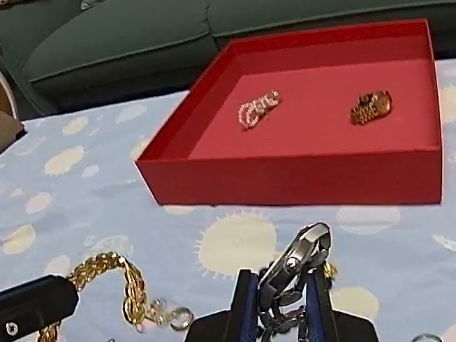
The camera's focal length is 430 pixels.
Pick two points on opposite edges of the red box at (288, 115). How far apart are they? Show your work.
Physical size ≈ 25.6 cm
Opposite edges: (166, 120), (438, 111)
Size in pixels = √((438 − 166)² + (120 − 111)²) = 272 px
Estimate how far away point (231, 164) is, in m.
0.315
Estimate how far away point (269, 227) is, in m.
0.316
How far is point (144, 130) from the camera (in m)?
0.496
